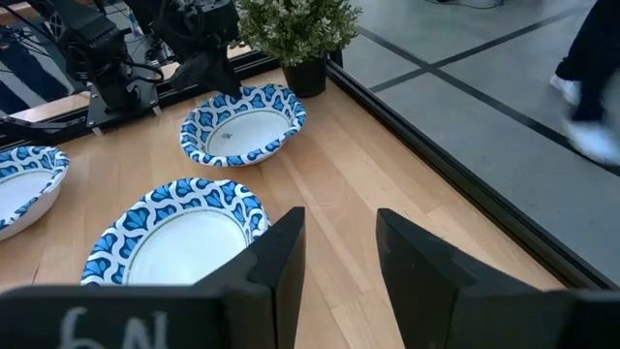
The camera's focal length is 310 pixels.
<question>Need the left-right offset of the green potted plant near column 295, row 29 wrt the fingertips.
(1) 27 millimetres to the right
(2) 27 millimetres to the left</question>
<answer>2</answer>
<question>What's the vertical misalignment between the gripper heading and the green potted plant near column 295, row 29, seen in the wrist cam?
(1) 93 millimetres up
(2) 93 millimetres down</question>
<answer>1</answer>
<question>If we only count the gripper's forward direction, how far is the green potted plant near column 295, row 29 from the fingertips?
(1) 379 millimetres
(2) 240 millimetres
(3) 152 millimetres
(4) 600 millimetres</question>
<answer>1</answer>
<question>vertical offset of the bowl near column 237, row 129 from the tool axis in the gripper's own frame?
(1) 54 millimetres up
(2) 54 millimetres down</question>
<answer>2</answer>
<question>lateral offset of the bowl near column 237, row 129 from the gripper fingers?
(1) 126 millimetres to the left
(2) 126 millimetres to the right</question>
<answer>1</answer>
